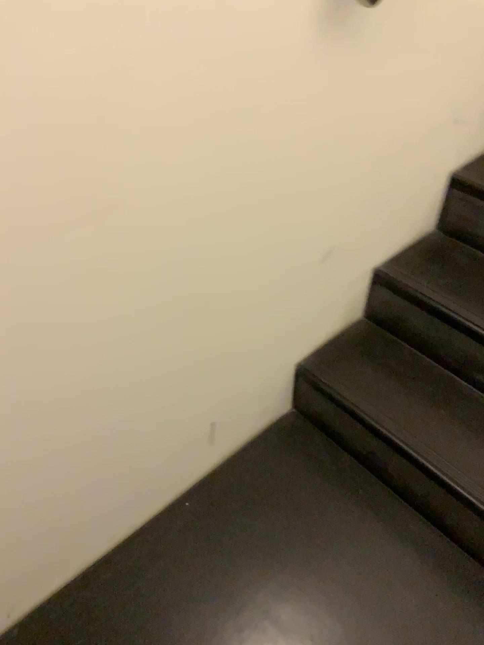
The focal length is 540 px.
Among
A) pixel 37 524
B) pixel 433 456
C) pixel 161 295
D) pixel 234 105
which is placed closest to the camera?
pixel 234 105

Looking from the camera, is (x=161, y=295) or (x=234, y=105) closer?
(x=234, y=105)

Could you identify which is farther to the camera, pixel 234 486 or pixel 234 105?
pixel 234 486

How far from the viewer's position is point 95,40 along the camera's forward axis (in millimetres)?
597

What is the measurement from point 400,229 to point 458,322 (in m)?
0.30

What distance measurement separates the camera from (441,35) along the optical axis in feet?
3.47

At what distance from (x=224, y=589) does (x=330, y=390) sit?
0.51 metres

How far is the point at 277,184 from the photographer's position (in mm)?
950

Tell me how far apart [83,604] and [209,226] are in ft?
2.74

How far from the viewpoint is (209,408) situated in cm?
120

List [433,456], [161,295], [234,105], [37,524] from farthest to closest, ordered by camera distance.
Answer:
[433,456] > [37,524] > [161,295] > [234,105]

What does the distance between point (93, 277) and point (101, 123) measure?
22cm

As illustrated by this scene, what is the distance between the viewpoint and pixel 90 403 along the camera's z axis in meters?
0.91

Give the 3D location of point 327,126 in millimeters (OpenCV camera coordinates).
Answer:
(154, -336, 961)

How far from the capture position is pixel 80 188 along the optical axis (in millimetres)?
680

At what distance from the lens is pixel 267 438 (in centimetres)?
143

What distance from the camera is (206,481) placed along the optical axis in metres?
1.33

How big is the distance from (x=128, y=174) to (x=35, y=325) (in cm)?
24

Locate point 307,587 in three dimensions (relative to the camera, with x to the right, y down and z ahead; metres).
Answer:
(0.14, 0.58, 1.15)

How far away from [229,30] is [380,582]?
109 centimetres

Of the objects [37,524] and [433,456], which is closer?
[37,524]

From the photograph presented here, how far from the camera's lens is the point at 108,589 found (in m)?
1.15

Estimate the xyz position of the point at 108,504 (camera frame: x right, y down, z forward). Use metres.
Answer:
(-0.27, 0.39, 1.12)
